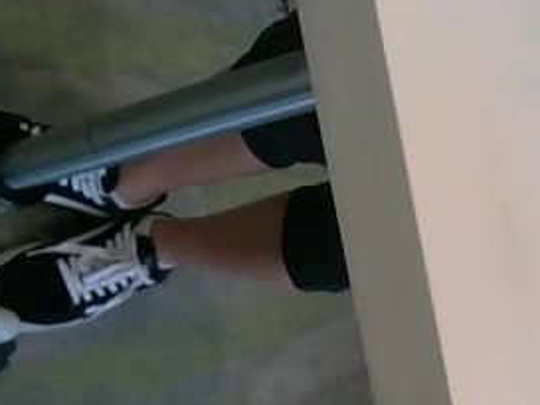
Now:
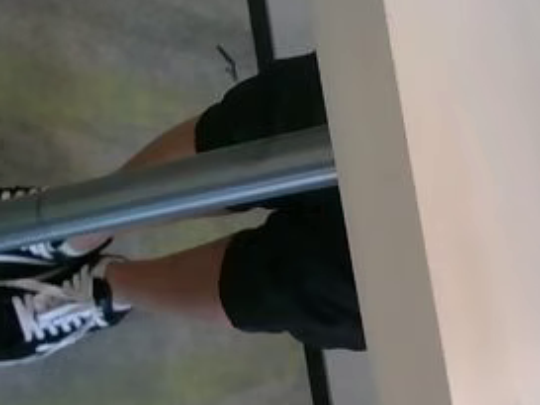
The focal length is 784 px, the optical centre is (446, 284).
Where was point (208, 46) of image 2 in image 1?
out of view
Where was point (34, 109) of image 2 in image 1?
[94, 55]
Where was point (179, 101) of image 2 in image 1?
[234, 42]
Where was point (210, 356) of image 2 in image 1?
[277, 298]
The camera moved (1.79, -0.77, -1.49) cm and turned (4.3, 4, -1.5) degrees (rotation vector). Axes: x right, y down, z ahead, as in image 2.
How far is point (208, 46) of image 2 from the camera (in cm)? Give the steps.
In image 1: out of view, so can't triangulate
Depth ≈ 145.7 cm
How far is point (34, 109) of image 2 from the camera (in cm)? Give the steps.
In image 1: (94, 55)
Lens distortion: small
Corrected for the turn = (94, 55) rotated by (-4.3, -4, 1.5) degrees = (39, 101)
Parallax in y = 101 - 109 = -8 px, too small to triangulate
Depth ≈ 107.7 cm
